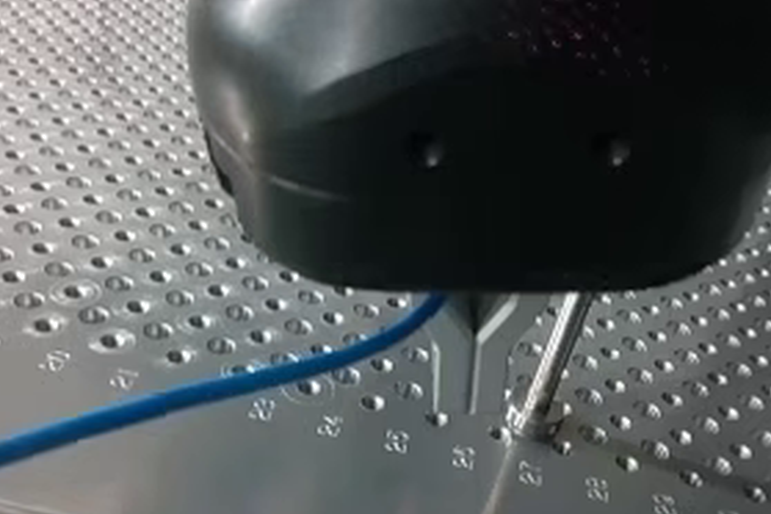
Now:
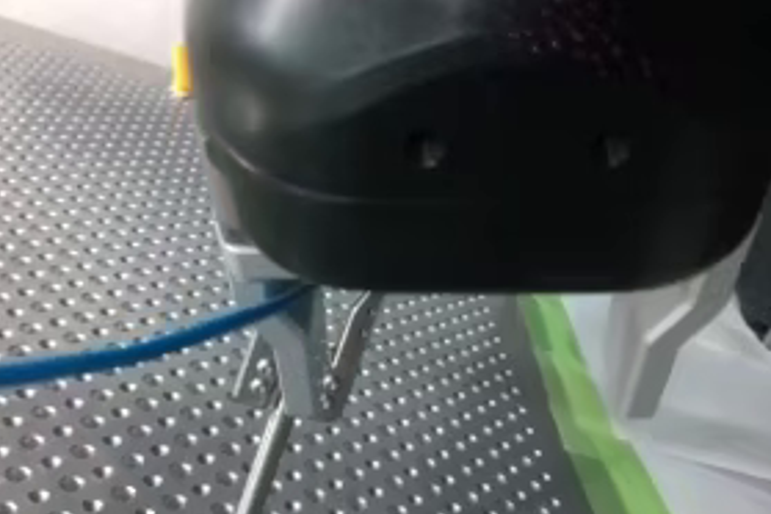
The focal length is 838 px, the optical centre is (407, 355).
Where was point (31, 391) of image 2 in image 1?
hidden
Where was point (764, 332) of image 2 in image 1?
out of view
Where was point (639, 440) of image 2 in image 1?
out of view
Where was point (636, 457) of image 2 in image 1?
out of view
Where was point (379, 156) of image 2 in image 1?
on the gripper
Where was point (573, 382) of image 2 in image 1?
out of view
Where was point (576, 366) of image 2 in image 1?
out of view
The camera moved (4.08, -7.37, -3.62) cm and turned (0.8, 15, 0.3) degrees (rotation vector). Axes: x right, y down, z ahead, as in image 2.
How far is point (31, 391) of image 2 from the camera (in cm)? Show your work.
Same point in image 1: hidden, so can't triangulate
Estimated depth ~ 37.1 cm
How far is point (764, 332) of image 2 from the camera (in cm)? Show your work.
Same point in image 1: out of view, so can't triangulate
Estimated depth ~ 86.6 cm
